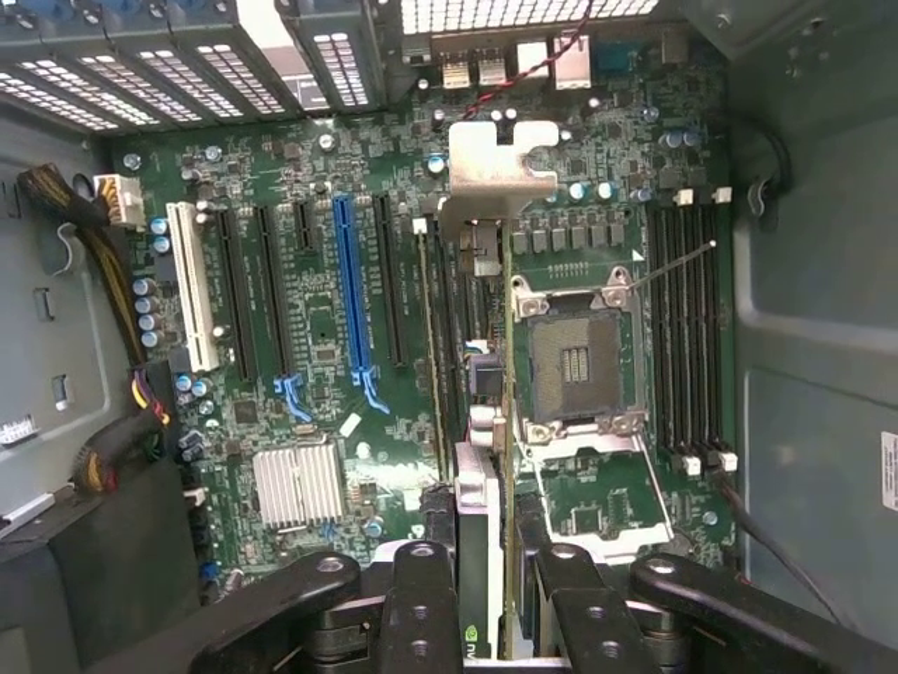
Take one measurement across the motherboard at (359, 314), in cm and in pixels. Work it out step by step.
Real size: about 31.8 cm
Edge pixels: (142, 322), (731, 301)
Apparent size = sqrt((731 - 142)^2 + (322 - 301)^2) = 589 px
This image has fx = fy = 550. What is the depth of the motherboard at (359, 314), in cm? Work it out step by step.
Distance = focal length * real size / apparent size = 550 * 31.8 / 589 = 29.7 cm
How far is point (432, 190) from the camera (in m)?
0.290
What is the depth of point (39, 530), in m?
0.199
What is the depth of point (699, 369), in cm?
30.7
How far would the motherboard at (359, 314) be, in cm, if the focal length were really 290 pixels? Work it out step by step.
Distance = focal length * real size / apparent size = 290 * 31.8 / 589 = 15.7 cm
